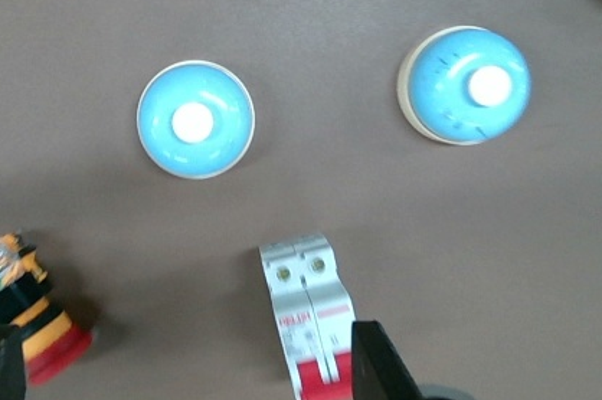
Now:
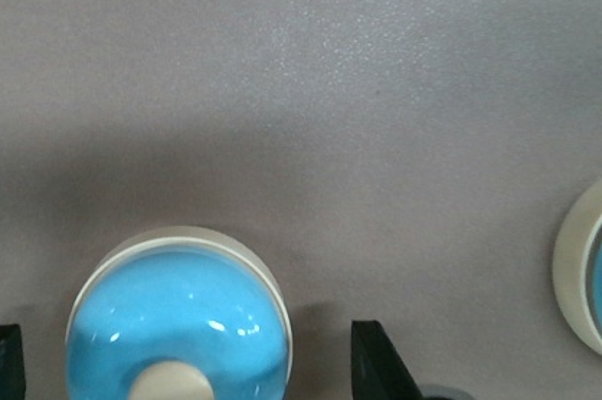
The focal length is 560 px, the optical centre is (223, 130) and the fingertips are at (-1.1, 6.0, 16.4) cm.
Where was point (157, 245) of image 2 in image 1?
[185, 64]
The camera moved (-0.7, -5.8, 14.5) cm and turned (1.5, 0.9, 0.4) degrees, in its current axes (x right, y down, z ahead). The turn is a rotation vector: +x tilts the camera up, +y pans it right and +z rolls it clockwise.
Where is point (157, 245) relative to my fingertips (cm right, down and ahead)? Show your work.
Same point in image 1: (185, 64)
Lens distortion: small
Without the rotation = (185, 64) rotated by (-1.5, -0.9, -0.4) degrees = (176, 79)
Shift in y = 79 − 245 = -166 px
Pixels from centre = 79 − 130 = -51 px
Depth = (focal length × move down − pixels from centre × move ahead) ÷ shift = (560 × (-5.8) − (-51) × 14.5) ÷ (-166) = (-3248 − (-739.5)) ÷ (-166) = -2508.5 ÷ (-166) = 15.1 cm
Right of the camera = (x − centre x) × depth ÷ focal length = (157 − 223) × 15.1 ÷ 560 = -1.8 cm
Down from the camera = (y − centre y) × depth ÷ focal length = (245 − 130) × 15.1 ÷ 560 = 3.1 cm
From the fingertips = (right, down, depth) − fingertips = (-1.8, 3.1, 15.1) − (-1.1, 6.0, 16.4) = (-0.7, -2.9, -1.3) cm
Between the fingers? no
